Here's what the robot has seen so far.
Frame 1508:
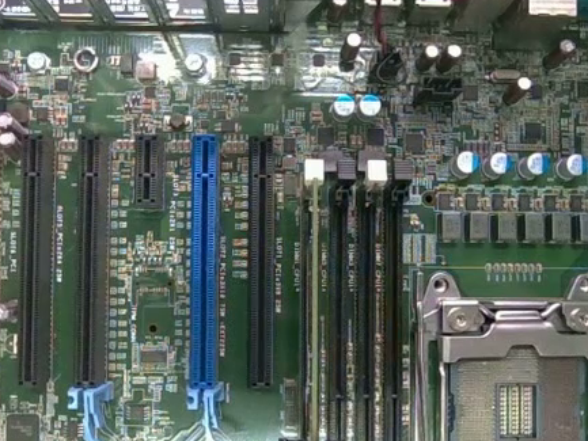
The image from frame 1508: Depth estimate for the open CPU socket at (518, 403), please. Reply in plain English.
I'd estimate 19.5 centimetres.
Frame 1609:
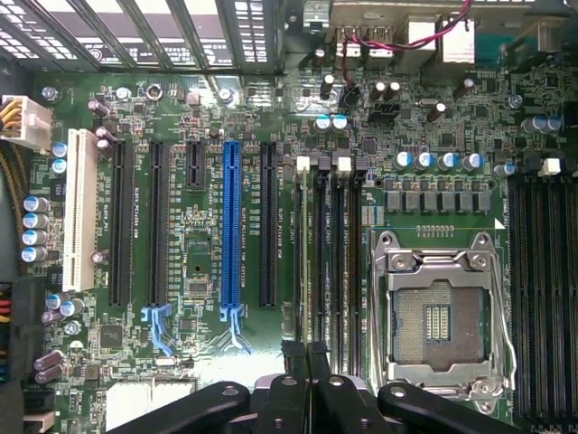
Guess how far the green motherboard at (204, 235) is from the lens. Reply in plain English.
Depth: 20.2 centimetres.
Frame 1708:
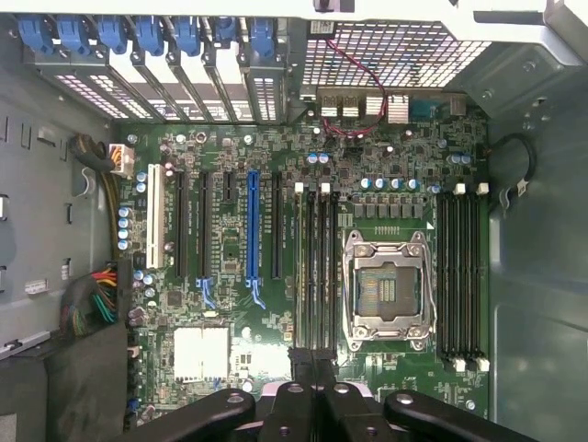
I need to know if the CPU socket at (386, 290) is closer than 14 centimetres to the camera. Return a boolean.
False
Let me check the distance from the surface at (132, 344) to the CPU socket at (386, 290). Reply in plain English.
I'd say 22.2 centimetres.
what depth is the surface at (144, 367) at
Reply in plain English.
The depth is 30.9 centimetres.
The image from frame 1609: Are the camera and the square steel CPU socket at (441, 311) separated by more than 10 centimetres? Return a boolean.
True
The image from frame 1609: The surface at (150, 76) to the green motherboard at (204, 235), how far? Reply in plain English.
Somewhere around 9.8 centimetres.
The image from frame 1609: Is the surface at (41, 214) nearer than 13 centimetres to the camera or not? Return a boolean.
False
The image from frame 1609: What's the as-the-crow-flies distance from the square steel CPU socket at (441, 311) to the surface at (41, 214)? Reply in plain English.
Around 23.2 centimetres, point to point.
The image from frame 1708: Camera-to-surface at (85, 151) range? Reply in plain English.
The surface at (85, 151) sits about 24.9 centimetres away.
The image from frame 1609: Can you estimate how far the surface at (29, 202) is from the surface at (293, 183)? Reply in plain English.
About 14.6 centimetres apart.
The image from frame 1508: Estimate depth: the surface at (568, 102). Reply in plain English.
I'd estimate 21.2 centimetres.
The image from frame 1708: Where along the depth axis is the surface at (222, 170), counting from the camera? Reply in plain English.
The surface at (222, 170) sits about 31.6 centimetres away.
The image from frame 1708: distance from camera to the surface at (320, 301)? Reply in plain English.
31.3 centimetres, roughly.
